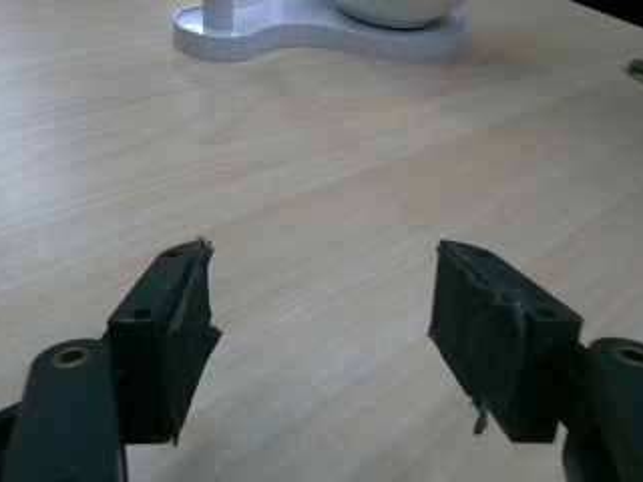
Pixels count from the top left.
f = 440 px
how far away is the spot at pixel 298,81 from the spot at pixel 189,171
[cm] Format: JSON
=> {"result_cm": 11.4}
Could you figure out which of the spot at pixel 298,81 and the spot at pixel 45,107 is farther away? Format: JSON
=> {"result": "spot at pixel 298,81"}
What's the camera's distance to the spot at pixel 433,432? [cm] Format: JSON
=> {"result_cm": 13.2}
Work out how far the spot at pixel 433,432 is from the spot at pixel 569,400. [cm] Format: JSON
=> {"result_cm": 7.0}
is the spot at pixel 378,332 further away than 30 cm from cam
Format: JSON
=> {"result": false}
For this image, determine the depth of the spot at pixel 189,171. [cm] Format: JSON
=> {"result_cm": 19.3}
